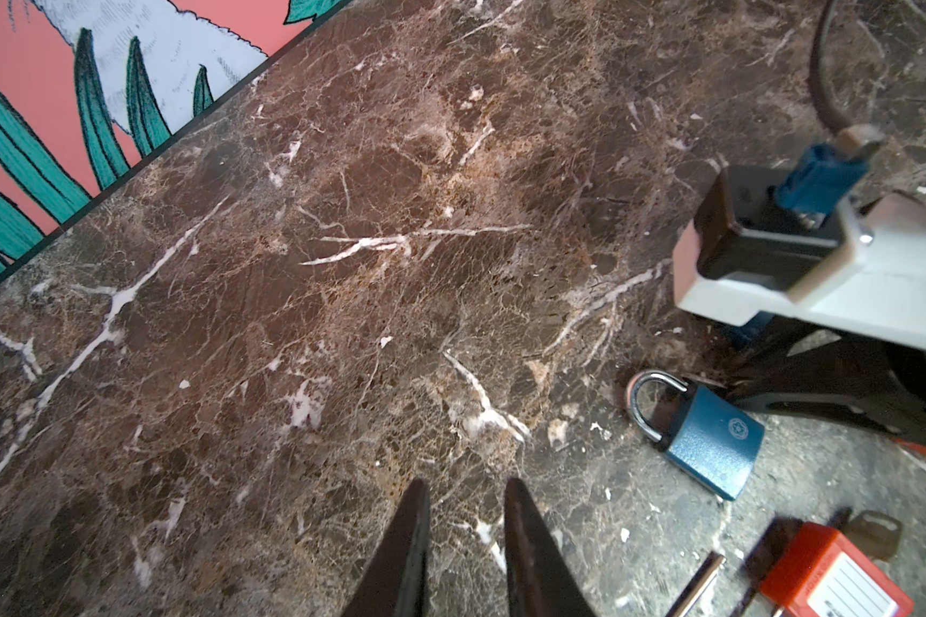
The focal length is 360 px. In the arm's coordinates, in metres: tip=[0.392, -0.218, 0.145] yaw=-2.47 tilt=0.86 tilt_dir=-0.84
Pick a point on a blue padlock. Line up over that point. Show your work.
Blue padlock: at (711, 445)
Where the gripper would land: (476, 473)
Error right in the image ≈ 0.130 m
Error up in the image ≈ 0.012 m
Image right, in the arm's axes = (cos(yaw), sin(yaw)) = (cos(-2.47), sin(-2.47)) = (-0.783, -0.622)
Image up, in the arm's axes = (-sin(yaw), cos(yaw)) = (0.622, -0.783)
Move = error right × image right + error up × image up = 0.130 × (-0.783, -0.622) + 0.012 × (0.622, -0.783) = (-0.094, -0.090) m
New position = tip + move = (0.392, -0.218) + (-0.094, -0.090) = (0.298, -0.308) m
Distance to move = √((-0.094)² + (-0.090)²) = 0.130 m
Lined up to begin with (within 0.02 m)? 0.130 ≥ 0.02, so no
